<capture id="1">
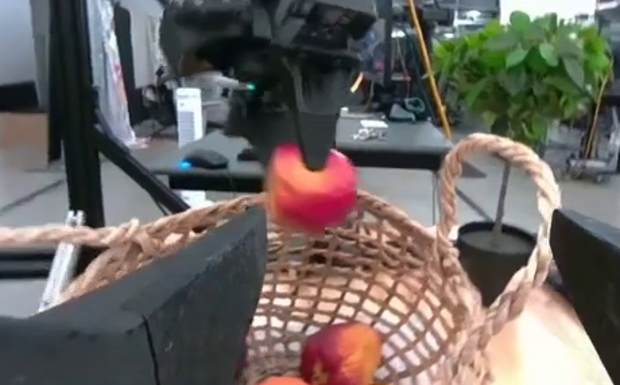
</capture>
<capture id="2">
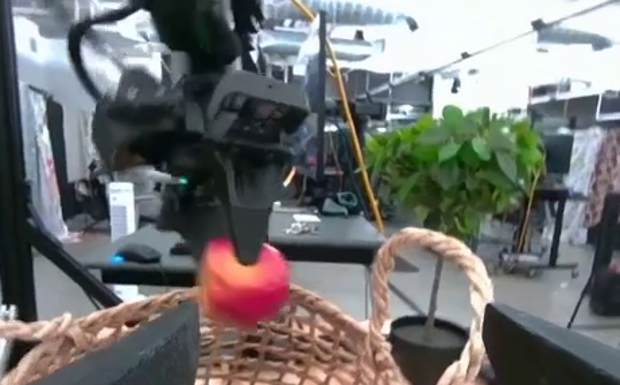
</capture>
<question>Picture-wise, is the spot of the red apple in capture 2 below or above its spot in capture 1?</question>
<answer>Below.</answer>
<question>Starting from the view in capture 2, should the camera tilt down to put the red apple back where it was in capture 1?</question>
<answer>Yes.</answer>
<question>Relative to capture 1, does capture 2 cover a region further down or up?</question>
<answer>Up.</answer>
